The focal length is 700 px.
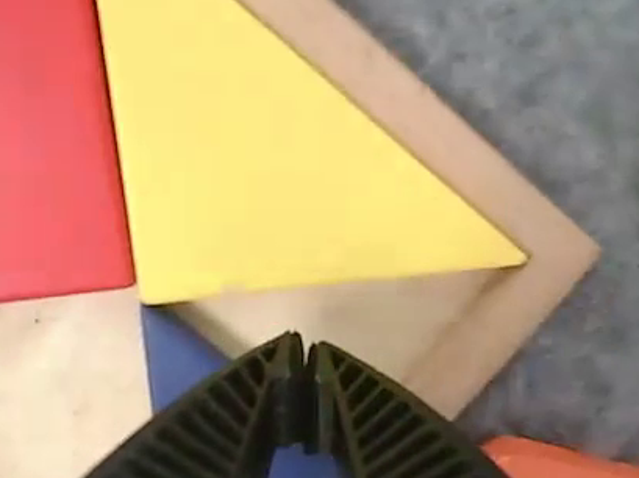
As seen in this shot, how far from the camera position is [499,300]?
135 mm

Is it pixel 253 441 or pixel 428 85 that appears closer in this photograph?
pixel 253 441

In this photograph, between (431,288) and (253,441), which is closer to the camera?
(253,441)

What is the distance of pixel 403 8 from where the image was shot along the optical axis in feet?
0.411

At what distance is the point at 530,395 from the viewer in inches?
5.51

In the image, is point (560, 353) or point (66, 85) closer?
point (66, 85)

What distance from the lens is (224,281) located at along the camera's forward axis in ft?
0.405

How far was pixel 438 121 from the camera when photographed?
0.125m

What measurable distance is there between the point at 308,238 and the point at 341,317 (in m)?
0.019

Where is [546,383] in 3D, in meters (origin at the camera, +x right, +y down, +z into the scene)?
(0.046, 0.029, 0.140)

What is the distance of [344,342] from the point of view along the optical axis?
0.441 feet

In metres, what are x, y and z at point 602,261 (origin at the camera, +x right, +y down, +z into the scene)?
(0.056, 0.004, 0.136)

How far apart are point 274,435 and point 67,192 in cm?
5.2

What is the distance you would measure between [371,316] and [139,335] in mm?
43

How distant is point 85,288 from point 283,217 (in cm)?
3.6

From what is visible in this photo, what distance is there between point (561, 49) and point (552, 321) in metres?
0.052

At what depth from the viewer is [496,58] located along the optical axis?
12.8 centimetres

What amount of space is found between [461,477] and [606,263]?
0.065 m

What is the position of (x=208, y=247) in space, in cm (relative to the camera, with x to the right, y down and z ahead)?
(-1.9, 0.1, 12.2)

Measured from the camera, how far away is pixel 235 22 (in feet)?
0.383

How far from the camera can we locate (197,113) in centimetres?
11.8
